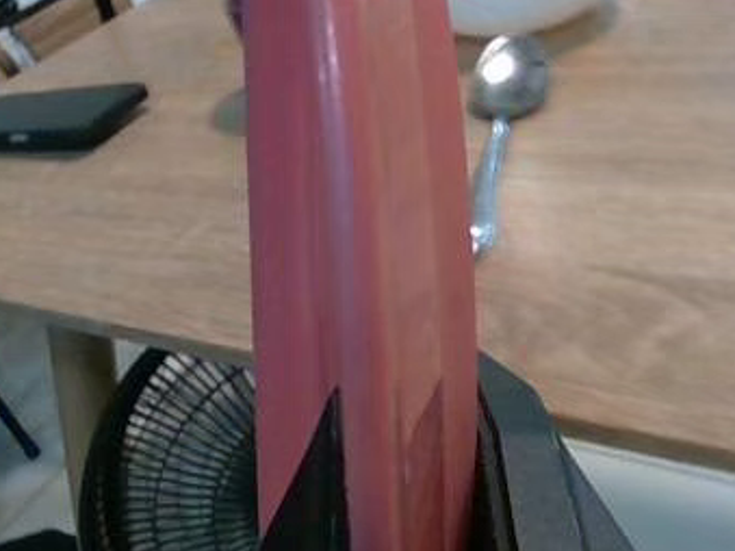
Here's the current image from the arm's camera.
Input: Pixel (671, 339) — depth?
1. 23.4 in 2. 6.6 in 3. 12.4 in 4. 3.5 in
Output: 3
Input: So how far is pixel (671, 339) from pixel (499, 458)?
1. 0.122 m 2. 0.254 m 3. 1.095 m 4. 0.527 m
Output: 2
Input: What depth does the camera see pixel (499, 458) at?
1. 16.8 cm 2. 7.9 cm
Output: 2
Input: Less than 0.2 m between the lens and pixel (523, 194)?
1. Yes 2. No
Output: 2
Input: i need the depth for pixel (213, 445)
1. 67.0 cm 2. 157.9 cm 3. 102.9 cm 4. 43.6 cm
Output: 1
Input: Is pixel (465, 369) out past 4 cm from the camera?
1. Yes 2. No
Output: 1
